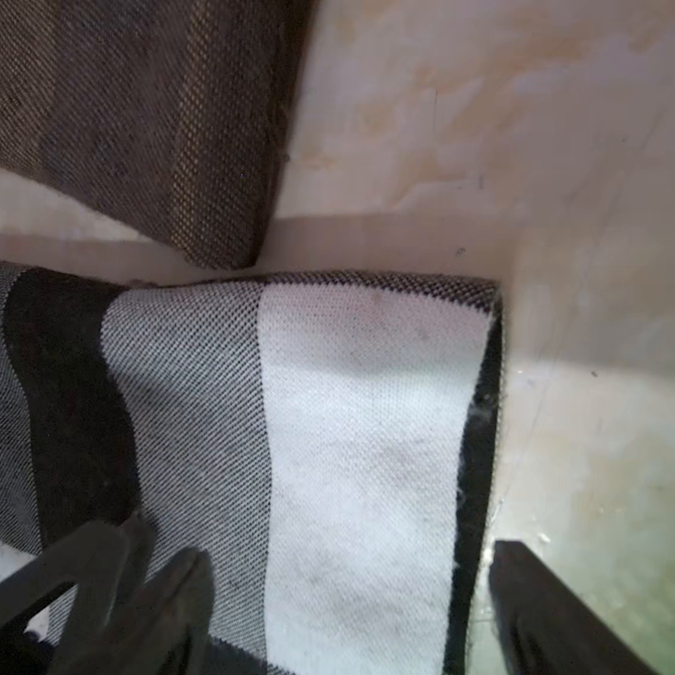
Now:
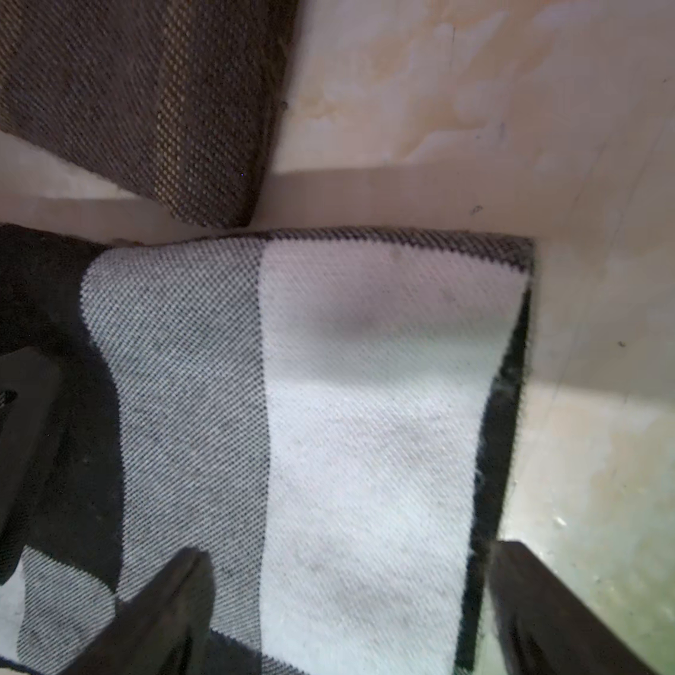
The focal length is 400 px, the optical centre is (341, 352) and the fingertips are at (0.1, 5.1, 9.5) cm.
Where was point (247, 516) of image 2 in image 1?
[252, 532]
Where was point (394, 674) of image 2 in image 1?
out of view
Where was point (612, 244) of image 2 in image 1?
[582, 284]
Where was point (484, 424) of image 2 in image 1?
[463, 446]
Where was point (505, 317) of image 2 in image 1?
[473, 352]
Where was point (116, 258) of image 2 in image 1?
[133, 300]
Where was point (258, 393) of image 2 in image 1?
[259, 420]
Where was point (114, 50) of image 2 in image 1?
[136, 115]
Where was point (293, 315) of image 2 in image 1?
[288, 350]
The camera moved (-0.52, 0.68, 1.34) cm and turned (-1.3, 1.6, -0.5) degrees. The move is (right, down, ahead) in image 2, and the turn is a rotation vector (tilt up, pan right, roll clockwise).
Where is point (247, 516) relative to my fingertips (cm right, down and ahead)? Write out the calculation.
In image 1: (252, 532)
Lens distortion: small
Without the rotation = (252, 532) rotated by (1.3, -1.6, 0.5) degrees = (240, 522)
Shift in x = 240 - 247 = -7 px, too small to triangulate
Estimated depth ≈ 15.4 cm
Right of the camera ≈ -3.6 cm
Down from the camera ≈ 5.9 cm
From the fingertips = (right, down, depth) - fingertips = (-3.6, 5.9, 15.4) - (0.1, 5.1, 9.5) = (-3.7, 0.8, 5.9) cm
Would the fingertips close on that exact spot? no
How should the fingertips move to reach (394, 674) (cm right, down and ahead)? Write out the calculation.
In image 1: out of view, so can't triangulate
Estimated depth ≈ 15.3 cm
Right of the camera ≈ 2.0 cm
Down from the camera ≈ 11.5 cm
From the fingertips = (right, down, depth) - fingertips = (2.0, 11.5, 15.3) - (0.1, 5.1, 9.5) = (1.9, 6.4, 5.8) cm
Would the fingertips close on that exact spot? no
